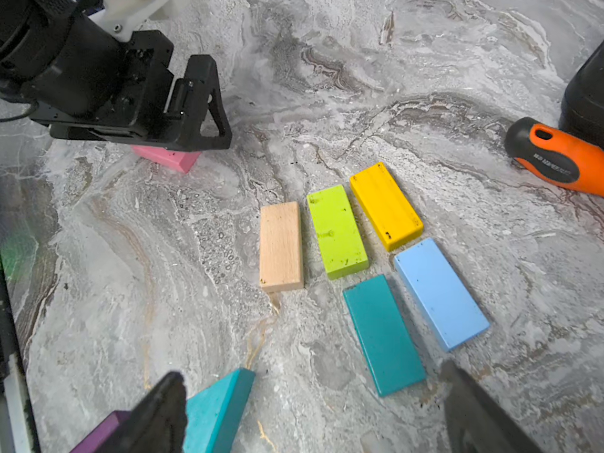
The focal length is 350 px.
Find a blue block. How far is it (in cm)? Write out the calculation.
Position in the image: (432, 281)
Edge pixels: (419, 305), (460, 280)
Apparent size = √((460 − 419)² + (305 − 280)²) = 48 px
True size ≈ 3.0 cm
Distance = focal length × true size ÷ apparent size = 350 × 3.0 ÷ 48 = 21.9 cm
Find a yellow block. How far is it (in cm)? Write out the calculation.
Position in the image: (390, 213)
Edge pixels: (365, 169), (408, 242)
Apparent size = √((408 − 365)² + (242 − 169)²) = 85 px
True size ≈ 6.1 cm
Distance = focal length × true size ÷ apparent size = 350 × 6.1 ÷ 85 = 25.1 cm
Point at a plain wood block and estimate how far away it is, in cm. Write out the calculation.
Position in the image: (282, 270)
Edge pixels: (277, 204), (282, 291)
Apparent size = √((282 − 277)² + (291 − 204)²) = 87 px
True size ≈ 6.0 cm
Distance = focal length × true size ÷ apparent size = 350 × 6.0 ÷ 87 = 24.1 cm
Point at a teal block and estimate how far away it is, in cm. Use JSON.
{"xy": [215, 408], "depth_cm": 19.0}
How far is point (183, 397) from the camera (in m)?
0.090
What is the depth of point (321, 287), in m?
0.245
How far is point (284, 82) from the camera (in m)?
0.352
